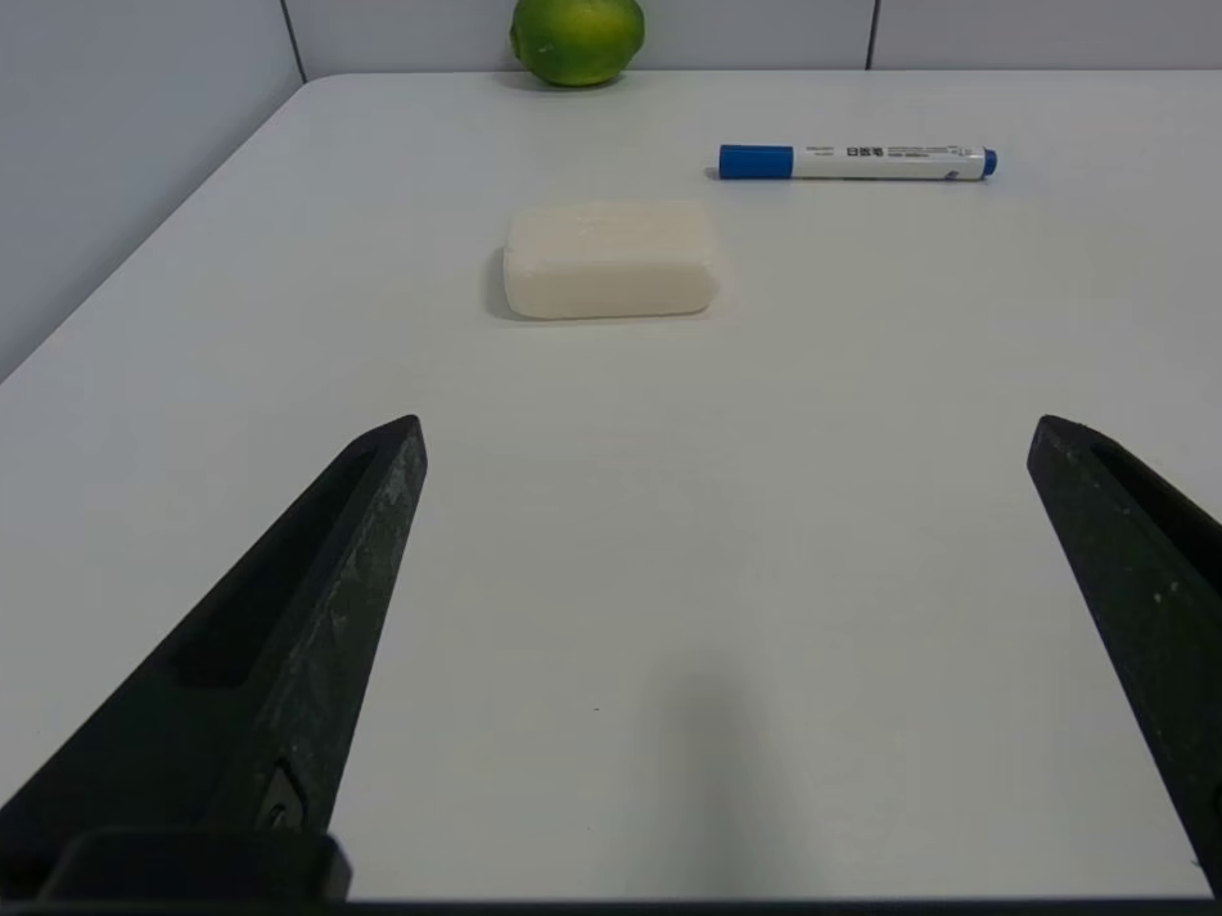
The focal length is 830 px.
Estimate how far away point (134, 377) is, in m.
0.308
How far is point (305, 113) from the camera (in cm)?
53.0
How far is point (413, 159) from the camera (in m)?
0.467
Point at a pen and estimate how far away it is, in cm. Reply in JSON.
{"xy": [857, 163], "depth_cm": 42.8}
